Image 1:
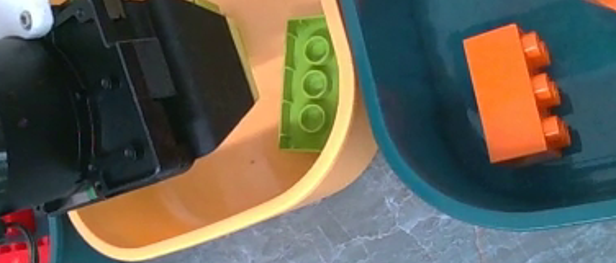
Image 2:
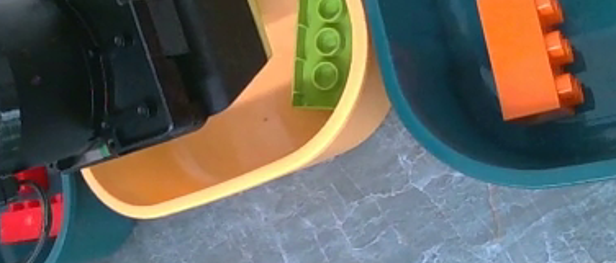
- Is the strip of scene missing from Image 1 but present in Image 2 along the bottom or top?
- bottom
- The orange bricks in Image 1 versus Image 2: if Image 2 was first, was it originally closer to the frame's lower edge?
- no
